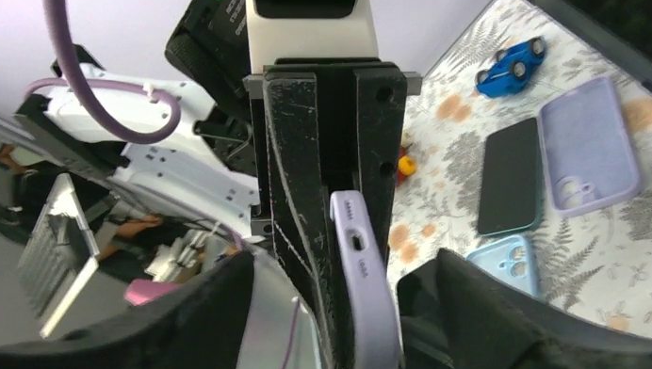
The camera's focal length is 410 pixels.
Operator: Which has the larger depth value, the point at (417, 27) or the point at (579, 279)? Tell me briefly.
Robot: The point at (417, 27), I'd say.
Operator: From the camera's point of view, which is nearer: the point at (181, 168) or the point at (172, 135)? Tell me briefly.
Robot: The point at (172, 135) is closest.
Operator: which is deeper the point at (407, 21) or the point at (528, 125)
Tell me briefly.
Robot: The point at (407, 21) is the farther one.
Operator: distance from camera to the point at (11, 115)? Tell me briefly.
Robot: Approximately 78.2 cm.
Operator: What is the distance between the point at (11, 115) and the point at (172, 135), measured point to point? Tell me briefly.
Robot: It comes to 61.8 cm.
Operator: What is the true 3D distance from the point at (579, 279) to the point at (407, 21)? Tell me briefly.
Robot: approx 58.9 cm
